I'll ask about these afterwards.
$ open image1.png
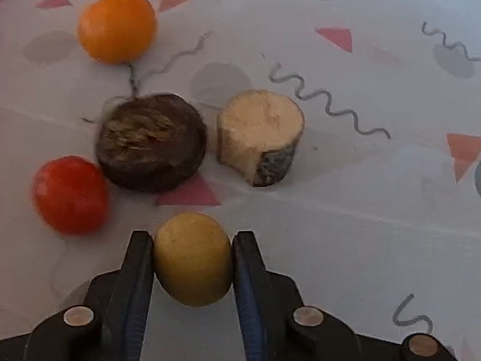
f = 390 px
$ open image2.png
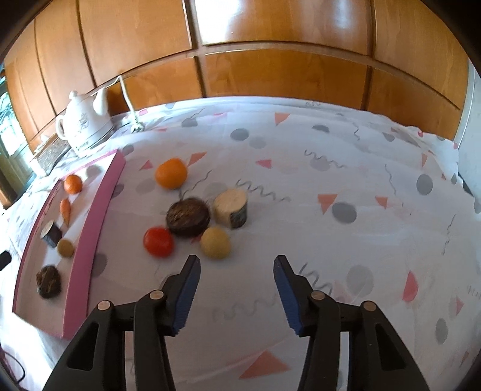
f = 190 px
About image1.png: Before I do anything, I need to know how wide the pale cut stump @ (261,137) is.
32 mm
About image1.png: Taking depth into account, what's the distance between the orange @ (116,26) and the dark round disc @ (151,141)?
69 mm
